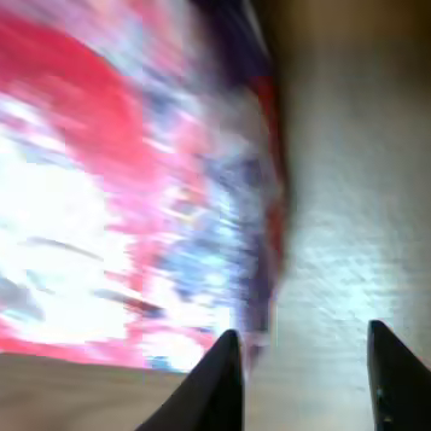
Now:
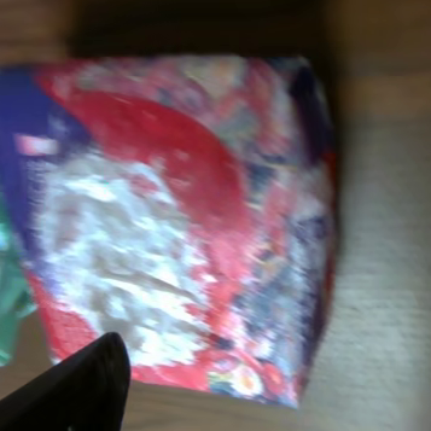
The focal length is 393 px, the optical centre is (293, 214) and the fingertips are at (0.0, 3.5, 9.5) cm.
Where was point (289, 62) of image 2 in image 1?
out of view
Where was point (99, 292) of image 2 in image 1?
out of view
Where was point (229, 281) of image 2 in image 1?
[148, 240]
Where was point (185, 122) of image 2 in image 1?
[72, 49]
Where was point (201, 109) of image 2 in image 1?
[89, 30]
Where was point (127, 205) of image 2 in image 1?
[12, 157]
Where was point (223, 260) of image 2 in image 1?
[137, 216]
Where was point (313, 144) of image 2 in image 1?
[231, 66]
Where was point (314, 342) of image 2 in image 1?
[263, 305]
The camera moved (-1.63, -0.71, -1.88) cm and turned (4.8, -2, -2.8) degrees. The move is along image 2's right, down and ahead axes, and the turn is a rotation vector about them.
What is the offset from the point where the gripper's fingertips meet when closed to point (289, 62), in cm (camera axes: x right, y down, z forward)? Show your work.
Same point in image 1: out of view, so can't triangulate
Depth by eye ~ 11.7 cm
Right of the camera = (x - centre x) * depth / focal length = (289 - 293) * 11.7 / 393 = -0.1 cm
Down from the camera = (y - centre y) * depth / focal length = (62 - 214) * 11.7 / 393 = -4.5 cm
From the fingertips = (right, down, depth) - fingertips = (-0.1, -4.5, 11.7) - (0.0, 3.5, 9.5) = (-0.1, -8.0, 2.2) cm
If I closed now, would that point be between the fingertips? no
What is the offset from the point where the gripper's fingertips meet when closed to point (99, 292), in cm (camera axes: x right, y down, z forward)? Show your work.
Same point in image 1: out of view, so can't triangulate
Depth by eye ~ 13.9 cm
Right of the camera = (x - centre x) * depth / focal length = (99 - 293) * 13.9 / 393 = -6.9 cm
Down from the camera = (y - centre y) * depth / focal length = (292 - 214) * 13.9 / 393 = 2.8 cm
From the fingertips = (right, down, depth) - fingertips = (-6.9, 2.8, 13.9) - (0.0, 3.5, 9.5) = (-6.9, -0.7, 4.4) cm
If I closed now, would that point be between the fingertips? no
